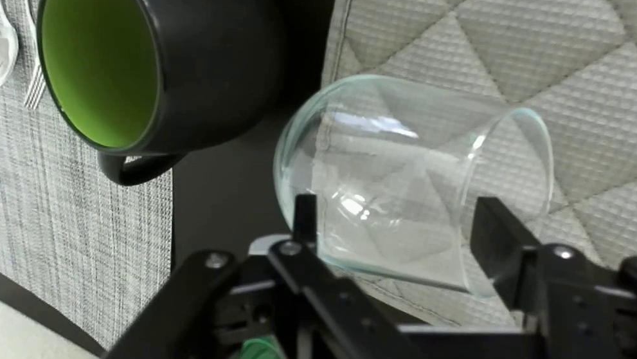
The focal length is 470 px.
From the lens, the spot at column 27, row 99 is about 41 cm away.
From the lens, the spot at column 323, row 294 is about 10 cm away.
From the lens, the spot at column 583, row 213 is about 22 cm away.
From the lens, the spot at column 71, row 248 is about 47 cm away.
